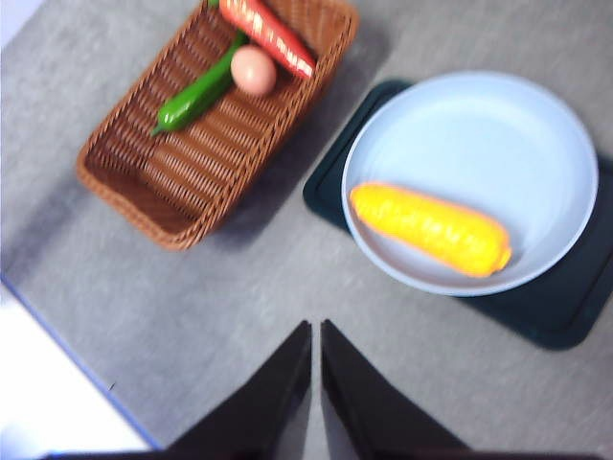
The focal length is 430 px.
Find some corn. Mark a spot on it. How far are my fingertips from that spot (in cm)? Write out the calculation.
Where the fingertips would meet: pixel (317, 332), depth ≈ 12.3 cm
Corn: pixel (461, 237), depth ≈ 32.6 cm
Forward = object depth - fingertip depth = 32.6 - 12.3 = 20.3 cm
Right of the fingertips ≈ 11.0 cm
Down from the fingertips ≈ -2.3 cm
Total distance = sqrt(forward^2 + right^2 + down^2) = sqrt(20.3^2 + 11.0^2 + (-2.3)^2) = 23.2 cm
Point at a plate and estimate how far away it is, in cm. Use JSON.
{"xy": [484, 141], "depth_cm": 38.9}
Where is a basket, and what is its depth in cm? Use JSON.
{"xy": [175, 182], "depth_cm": 47.5}
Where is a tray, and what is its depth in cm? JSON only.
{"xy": [554, 310], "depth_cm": 33.2}
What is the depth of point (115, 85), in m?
0.581
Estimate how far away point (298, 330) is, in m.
0.113
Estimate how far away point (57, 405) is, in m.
0.431
